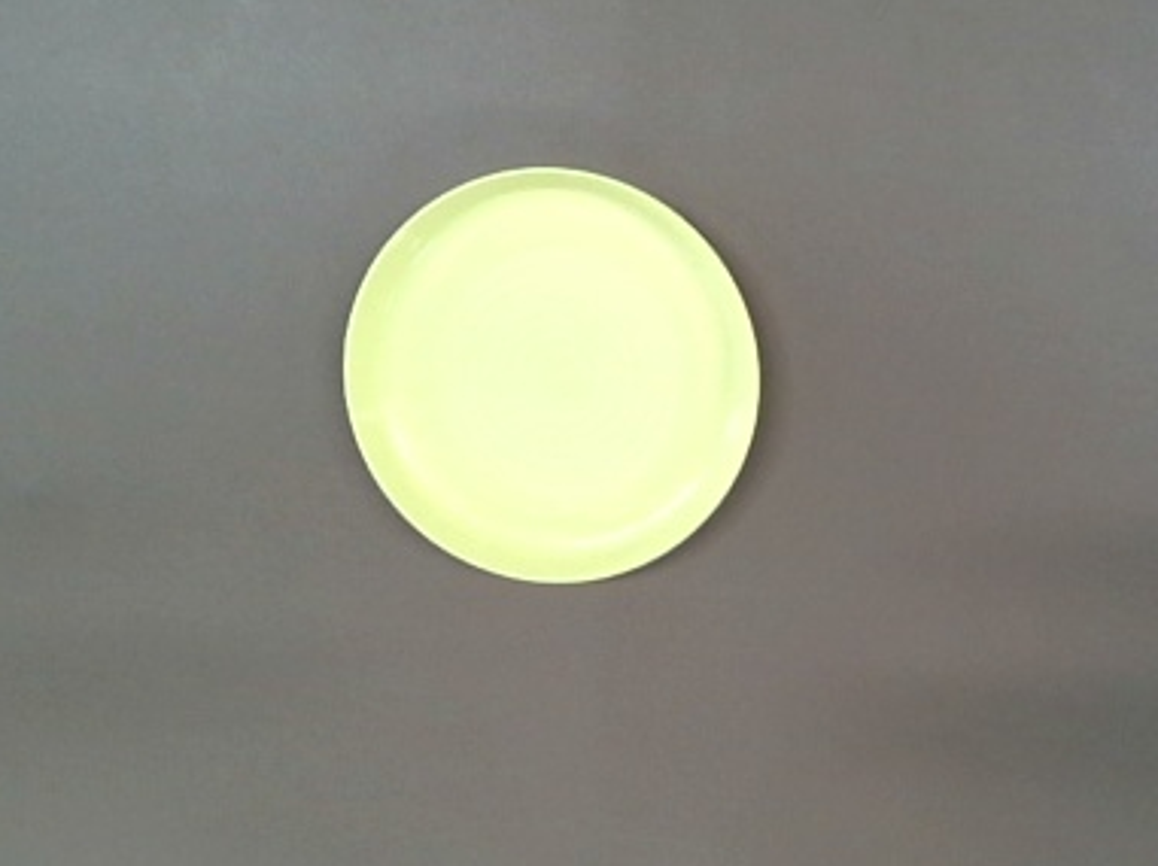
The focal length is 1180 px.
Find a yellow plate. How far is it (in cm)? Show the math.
Pixel: (548, 347)
Edges: (344, 375), (758, 375)
Apparent size = 758 − 344 = 414 px
True size ≈ 18.7 cm
Distance from the camera = focal length × true size / apparent size = 1180 × 18.7 / 414 = 53.3 cm
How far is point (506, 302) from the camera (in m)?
0.531
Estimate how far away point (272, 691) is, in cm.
57.6
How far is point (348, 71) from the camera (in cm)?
51.7
